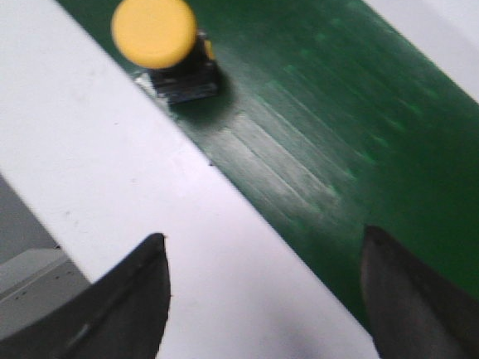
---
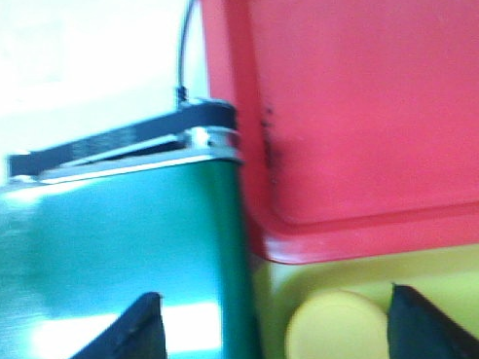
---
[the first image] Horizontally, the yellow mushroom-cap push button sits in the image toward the left.
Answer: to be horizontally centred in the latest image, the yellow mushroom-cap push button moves left.
